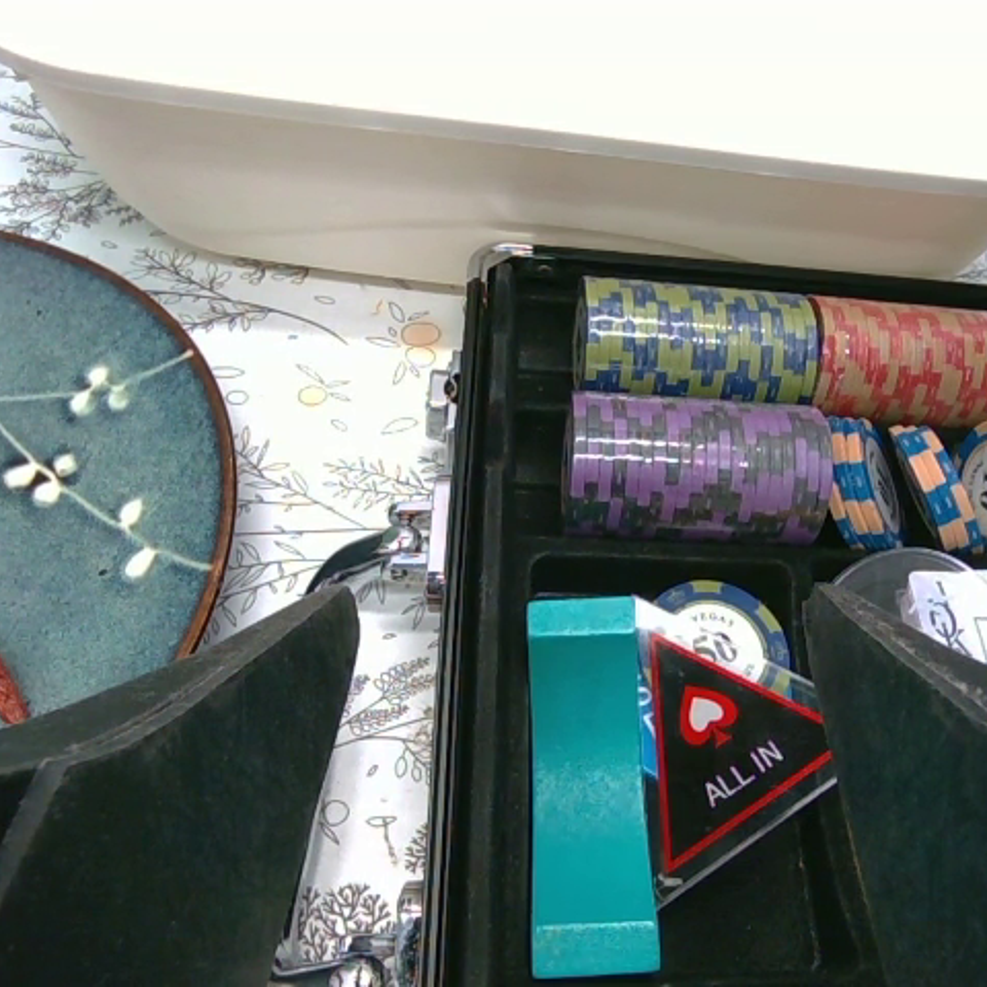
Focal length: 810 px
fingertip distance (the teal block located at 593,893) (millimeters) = 59
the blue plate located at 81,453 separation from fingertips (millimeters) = 153
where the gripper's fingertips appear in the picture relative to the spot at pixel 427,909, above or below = above
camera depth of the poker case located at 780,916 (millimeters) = 181
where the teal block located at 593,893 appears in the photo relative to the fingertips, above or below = below
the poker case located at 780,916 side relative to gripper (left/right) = right
